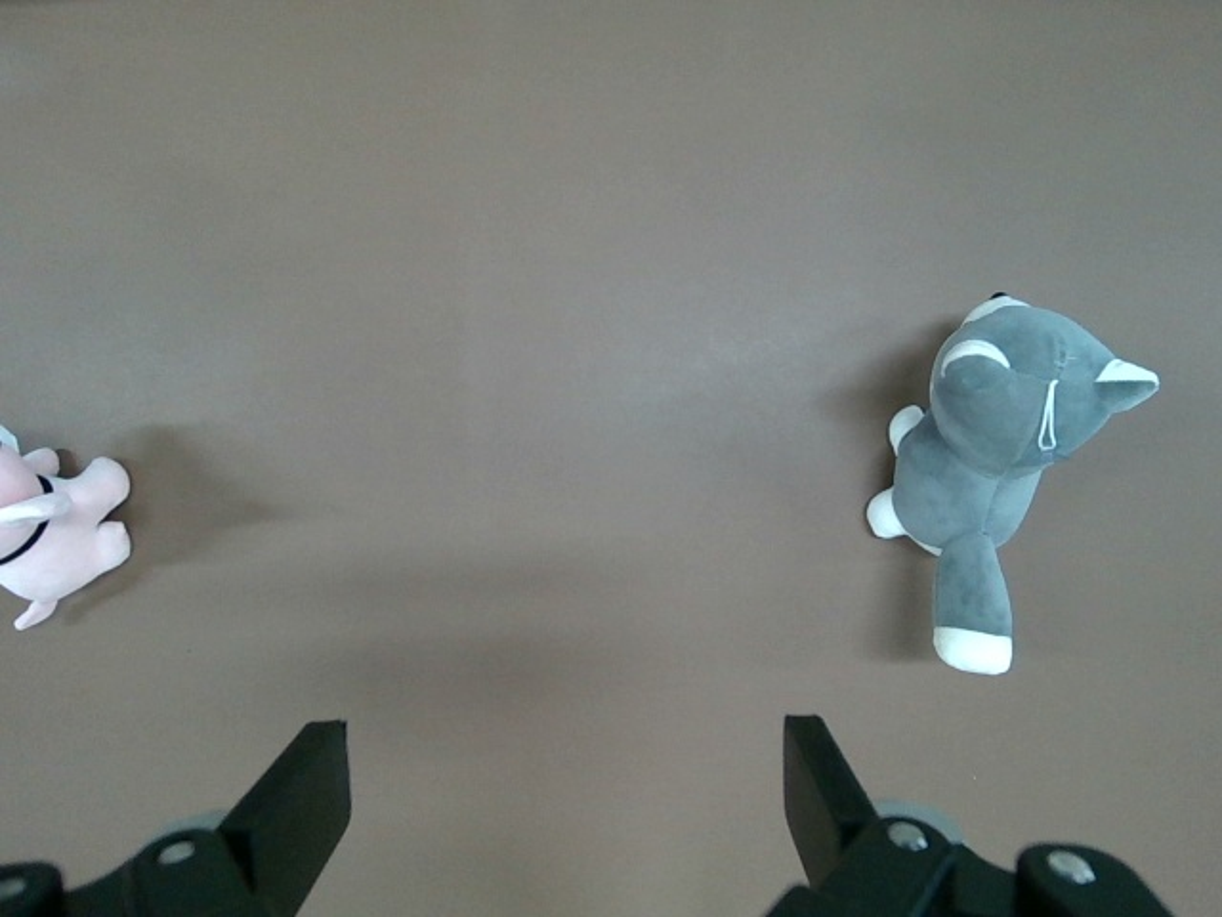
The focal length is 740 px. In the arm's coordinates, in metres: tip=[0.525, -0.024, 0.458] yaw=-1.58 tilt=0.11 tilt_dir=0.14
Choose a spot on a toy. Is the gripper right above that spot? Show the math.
Toy: at (1024, 386)
Where the gripper would land: (607, 526)
Error right in the picture ≈ 0.273 m
Error up in the picture ≈ 0.101 m
Picture right, in the arm's axes = (cos(yaw), sin(yaw)) = (cos(-1.58), sin(-1.58)) = (-0.009, -1.000)
Picture up, in the arm's axes = (-sin(yaw), cos(yaw)) = (1.000, -0.009)
Move = error right · picture right + error up · picture up = 0.273 · (-0.009, -1.000) + 0.101 · (1.000, -0.009) = (0.099, -0.274) m
New position = tip + move = (0.525, -0.024) + (0.099, -0.274) = (0.624, -0.298) m
Length of the move = √(0.099² + (-0.274)²) = 0.291 m
Lined up (within 0.02 m)? 0.291 ≥ 0.02, so no
